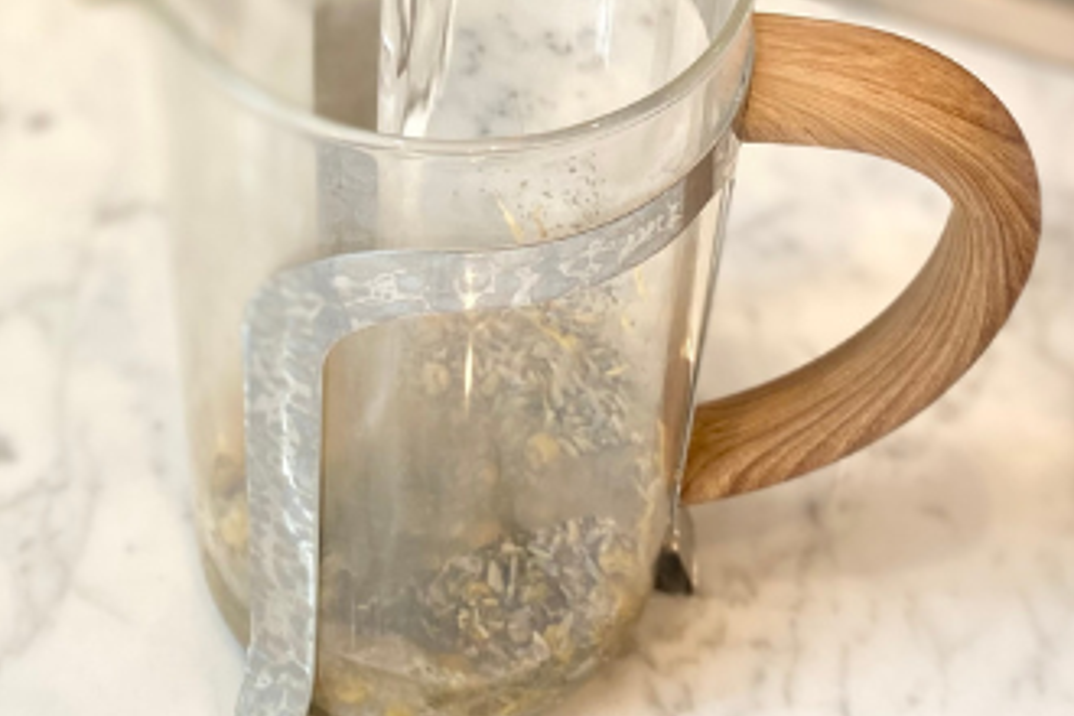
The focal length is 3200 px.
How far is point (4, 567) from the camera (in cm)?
61.2
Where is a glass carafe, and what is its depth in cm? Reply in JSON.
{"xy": [506, 235], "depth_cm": 52.4}
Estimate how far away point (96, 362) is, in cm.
65.7
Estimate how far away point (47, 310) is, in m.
0.667
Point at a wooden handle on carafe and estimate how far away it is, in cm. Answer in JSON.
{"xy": [948, 284], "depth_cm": 55.6}
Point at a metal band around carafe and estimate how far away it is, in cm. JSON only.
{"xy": [294, 405], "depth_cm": 54.9}
